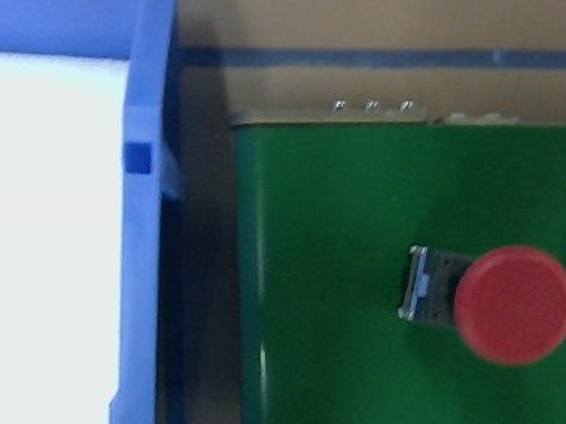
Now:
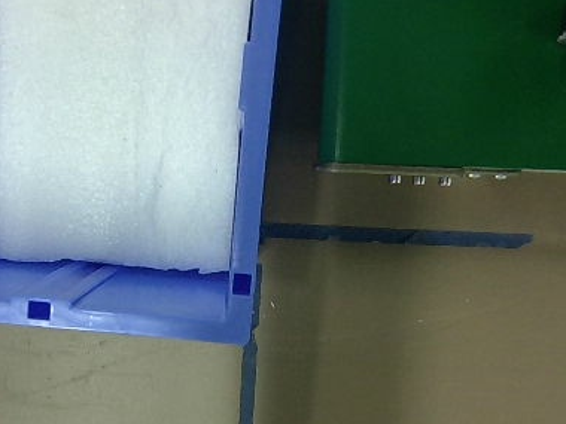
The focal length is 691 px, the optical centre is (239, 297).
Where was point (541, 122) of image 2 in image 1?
[521, 412]
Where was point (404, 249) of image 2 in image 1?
out of view
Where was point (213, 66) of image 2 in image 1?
[106, 337]
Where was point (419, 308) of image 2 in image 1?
out of view
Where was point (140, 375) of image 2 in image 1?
out of view
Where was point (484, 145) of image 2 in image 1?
out of view
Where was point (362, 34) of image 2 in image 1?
[283, 316]
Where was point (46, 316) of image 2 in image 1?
out of view
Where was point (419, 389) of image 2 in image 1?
out of view
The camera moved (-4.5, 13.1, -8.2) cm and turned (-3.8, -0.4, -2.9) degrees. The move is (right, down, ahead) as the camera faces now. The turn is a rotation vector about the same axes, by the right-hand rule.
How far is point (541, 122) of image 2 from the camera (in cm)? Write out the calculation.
Same point in image 1: (521, 412)
Lens distortion: small
Corrected for the turn = (521, 412) rotated by (3.8, 0.4, 2.9) degrees = (519, 380)
Shift in y = 380 − 122 = 258 px
Pixels from centre = 380 − 297 = 83 px
Depth = (focal length × move down − pixels from centre × move ahead) ÷ shift = (691 × 13.1 − 83 × (-8.2)) ÷ 258 = (9052.1 − (-680.6)) ÷ 258 = 9732.7 ÷ 258 = 37.7 cm
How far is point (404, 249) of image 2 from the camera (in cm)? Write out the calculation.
Same point in image 1: out of view, so can't triangulate
Depth ≈ 46.2 cm
